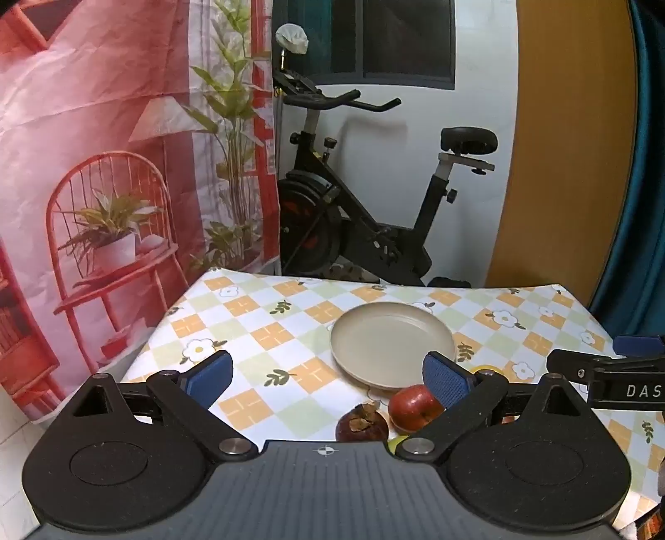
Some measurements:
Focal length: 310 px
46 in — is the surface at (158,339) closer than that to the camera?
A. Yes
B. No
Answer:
A
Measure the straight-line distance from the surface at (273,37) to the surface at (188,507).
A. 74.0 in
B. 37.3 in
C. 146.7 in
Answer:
A
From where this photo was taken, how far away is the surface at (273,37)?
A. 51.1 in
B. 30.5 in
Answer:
A
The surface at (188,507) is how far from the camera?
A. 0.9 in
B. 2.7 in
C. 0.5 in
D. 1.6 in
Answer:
D
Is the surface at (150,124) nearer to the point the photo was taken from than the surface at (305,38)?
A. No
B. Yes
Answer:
B
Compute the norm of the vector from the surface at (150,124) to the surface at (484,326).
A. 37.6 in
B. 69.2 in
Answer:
A
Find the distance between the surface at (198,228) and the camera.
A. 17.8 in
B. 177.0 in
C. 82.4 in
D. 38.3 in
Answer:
D
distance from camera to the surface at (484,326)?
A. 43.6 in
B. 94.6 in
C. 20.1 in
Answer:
C
